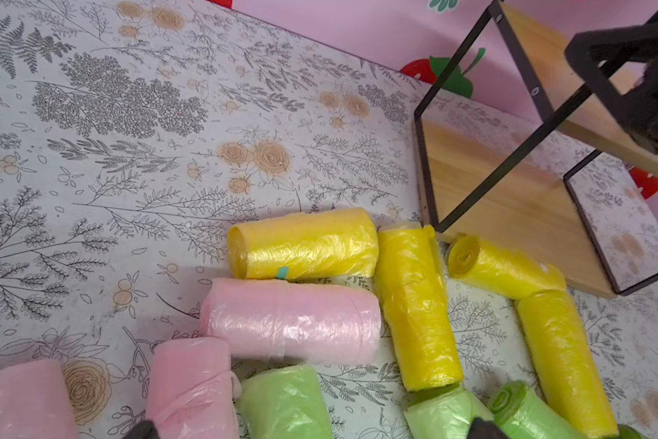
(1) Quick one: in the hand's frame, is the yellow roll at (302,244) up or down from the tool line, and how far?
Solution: 77 millimetres down
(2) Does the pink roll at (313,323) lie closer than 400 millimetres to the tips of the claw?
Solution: yes
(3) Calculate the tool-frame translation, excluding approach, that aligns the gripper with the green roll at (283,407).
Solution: 25 millimetres left, 131 millimetres down
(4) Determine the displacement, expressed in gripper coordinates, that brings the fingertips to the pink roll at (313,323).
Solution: 6 millimetres left, 111 millimetres down, 162 millimetres forward
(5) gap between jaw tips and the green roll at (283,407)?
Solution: 173 millimetres
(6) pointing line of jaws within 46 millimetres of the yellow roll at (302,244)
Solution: no
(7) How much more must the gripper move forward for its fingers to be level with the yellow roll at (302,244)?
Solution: 214 millimetres
